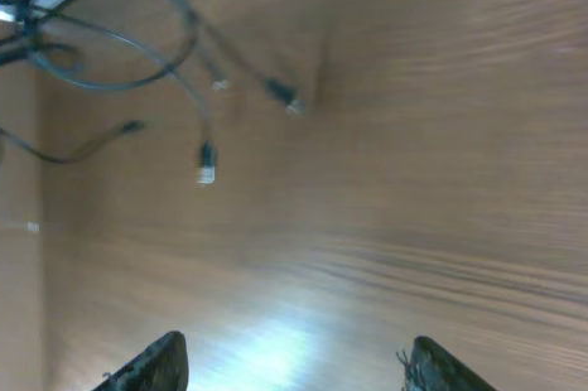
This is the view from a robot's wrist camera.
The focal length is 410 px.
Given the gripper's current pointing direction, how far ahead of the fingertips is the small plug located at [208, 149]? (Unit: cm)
39.5 centimetres from the fingertips.
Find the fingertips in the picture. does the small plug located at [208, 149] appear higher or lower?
In the picture, the small plug located at [208, 149] appears higher than the fingertips.
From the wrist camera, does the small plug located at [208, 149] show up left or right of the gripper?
Should be left.
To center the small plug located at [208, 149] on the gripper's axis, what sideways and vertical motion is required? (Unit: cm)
Go 11.3 centimetres to the left and 7.0 centimetres down.
